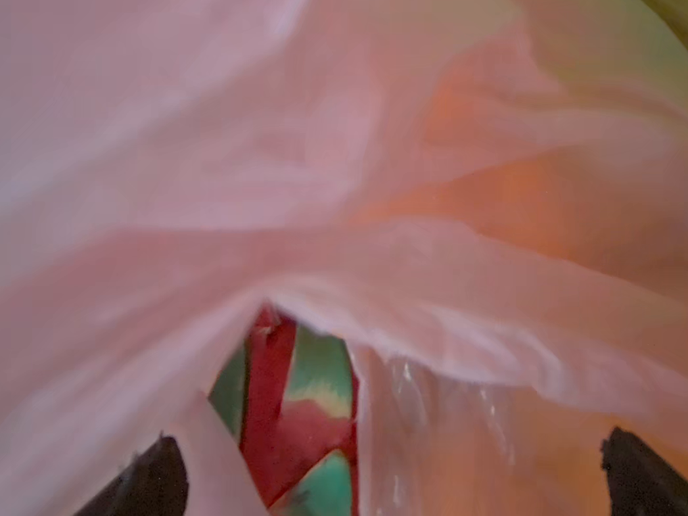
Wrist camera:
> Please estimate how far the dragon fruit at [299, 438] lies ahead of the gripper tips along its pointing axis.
3.9 cm.
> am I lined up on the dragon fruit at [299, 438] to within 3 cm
no
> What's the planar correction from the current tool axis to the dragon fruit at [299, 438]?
3.1 cm to the left / 4.6 cm down.
